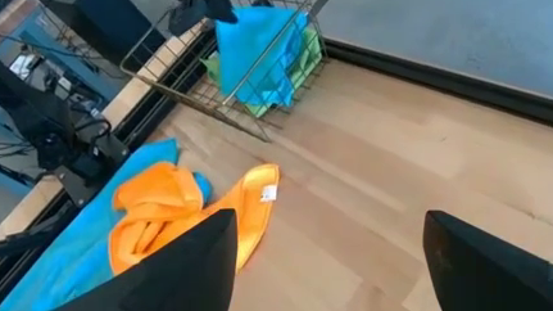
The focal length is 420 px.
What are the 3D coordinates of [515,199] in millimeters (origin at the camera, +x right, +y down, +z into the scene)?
(236, 44, 398)

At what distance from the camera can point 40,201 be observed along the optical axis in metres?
0.822

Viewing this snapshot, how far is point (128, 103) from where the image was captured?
867mm

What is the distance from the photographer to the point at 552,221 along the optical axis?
37.2 centimetres

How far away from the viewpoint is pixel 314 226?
495 mm

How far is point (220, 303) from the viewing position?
88 mm

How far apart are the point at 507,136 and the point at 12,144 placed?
252.4 cm

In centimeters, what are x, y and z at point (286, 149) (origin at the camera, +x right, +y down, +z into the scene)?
(1.5, -0.8, 58.3)

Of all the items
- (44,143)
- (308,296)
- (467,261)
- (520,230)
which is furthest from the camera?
(44,143)

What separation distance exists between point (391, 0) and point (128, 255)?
170.5 cm

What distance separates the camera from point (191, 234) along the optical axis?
86mm

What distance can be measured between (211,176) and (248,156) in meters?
0.066

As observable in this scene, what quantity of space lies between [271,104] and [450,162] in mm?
282

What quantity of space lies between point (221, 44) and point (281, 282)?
0.385 m

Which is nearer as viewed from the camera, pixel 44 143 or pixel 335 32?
pixel 44 143

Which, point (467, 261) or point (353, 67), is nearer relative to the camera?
point (467, 261)

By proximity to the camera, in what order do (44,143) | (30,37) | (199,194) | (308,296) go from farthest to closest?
(30,37) > (44,143) > (199,194) > (308,296)

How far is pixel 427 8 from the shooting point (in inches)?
68.09

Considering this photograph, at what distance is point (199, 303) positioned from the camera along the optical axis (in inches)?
2.91

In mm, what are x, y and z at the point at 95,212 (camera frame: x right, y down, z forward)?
(-293, 93, 694)

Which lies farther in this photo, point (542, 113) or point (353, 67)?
point (353, 67)

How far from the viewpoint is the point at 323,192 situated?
0.515 m

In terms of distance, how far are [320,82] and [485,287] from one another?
559 mm
